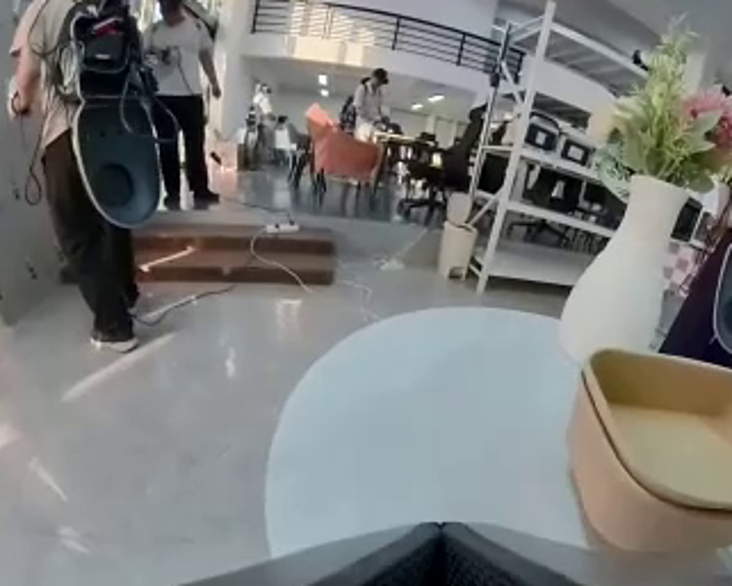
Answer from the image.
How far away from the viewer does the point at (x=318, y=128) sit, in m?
3.06
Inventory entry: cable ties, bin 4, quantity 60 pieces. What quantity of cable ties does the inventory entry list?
60 pieces.
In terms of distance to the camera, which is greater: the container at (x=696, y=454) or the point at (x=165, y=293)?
point at (x=165, y=293)
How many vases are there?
One vase.
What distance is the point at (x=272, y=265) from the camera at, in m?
2.14
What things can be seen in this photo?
There is a round white table, a tan container, a white vase with flowers, a metal shelf rack, brown steps, chairs, cables and a few people.
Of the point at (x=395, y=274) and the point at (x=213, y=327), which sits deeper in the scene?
point at (x=395, y=274)
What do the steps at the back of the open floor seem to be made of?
They seem to be made of brown wood.
